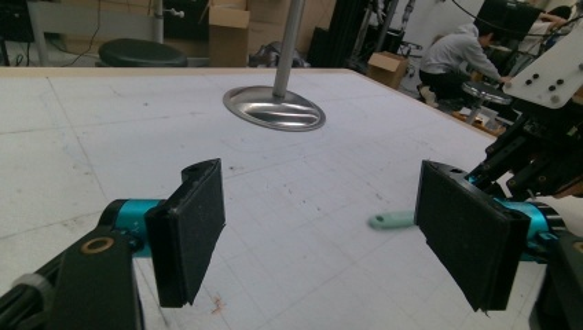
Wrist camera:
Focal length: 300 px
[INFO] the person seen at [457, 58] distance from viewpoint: 2.592 m
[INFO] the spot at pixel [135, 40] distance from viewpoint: 1.248 m
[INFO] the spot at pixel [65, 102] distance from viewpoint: 0.315 m
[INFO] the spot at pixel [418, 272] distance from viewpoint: 0.224 m
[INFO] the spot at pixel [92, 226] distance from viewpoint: 0.194 m
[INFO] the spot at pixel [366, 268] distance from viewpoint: 0.215 m
